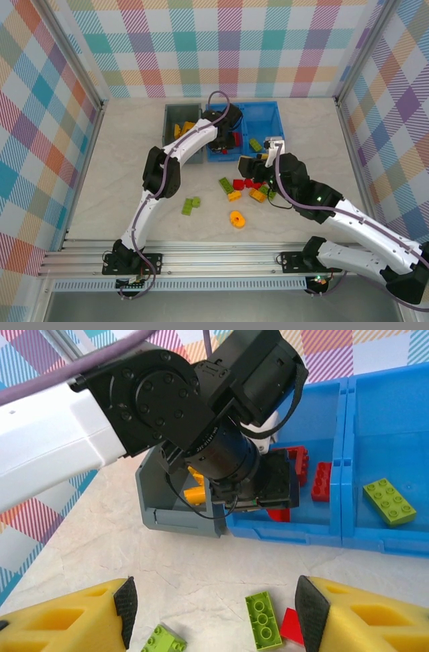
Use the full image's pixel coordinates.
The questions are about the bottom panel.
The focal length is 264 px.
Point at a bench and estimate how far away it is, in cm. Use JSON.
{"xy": [202, 565], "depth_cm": 43.0}
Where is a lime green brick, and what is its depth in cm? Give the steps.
Location: (263, 620)
Edges: (251, 625), (275, 618)
Apparent span = √((275 - 251)² + (625 - 618)²) = 25 px
Real span ≈ 3.2 cm
Depth = focal length × real span / apparent span = 264 × 3.2 / 25 = 33.8 cm
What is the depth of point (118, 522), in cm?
58.5
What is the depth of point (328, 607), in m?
0.07
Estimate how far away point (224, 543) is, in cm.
43.7
